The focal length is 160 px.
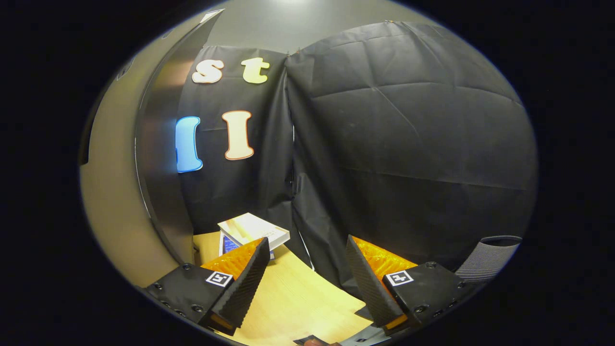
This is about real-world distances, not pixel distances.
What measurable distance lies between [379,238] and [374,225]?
0.076m

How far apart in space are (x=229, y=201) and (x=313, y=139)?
54.6 cm

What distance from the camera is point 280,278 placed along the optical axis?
0.396 metres

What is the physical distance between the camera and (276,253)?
20.49 inches

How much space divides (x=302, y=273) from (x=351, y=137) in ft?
1.953

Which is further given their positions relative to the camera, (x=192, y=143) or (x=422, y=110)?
(x=192, y=143)

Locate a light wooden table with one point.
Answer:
(292,298)

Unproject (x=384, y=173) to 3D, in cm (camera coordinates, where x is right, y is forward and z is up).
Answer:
(27.2, 49.8, 1.3)

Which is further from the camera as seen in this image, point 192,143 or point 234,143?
point 234,143

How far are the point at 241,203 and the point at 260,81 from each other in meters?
0.815

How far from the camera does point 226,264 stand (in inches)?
3.26

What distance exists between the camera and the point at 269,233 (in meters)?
0.485

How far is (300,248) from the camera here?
0.826 metres

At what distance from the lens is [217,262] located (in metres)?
0.083

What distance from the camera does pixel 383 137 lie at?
473 millimetres

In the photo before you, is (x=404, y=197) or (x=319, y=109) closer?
(x=404, y=197)

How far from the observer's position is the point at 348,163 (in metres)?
0.599

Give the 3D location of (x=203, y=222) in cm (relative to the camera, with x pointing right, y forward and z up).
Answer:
(-51.6, 59.6, -25.7)
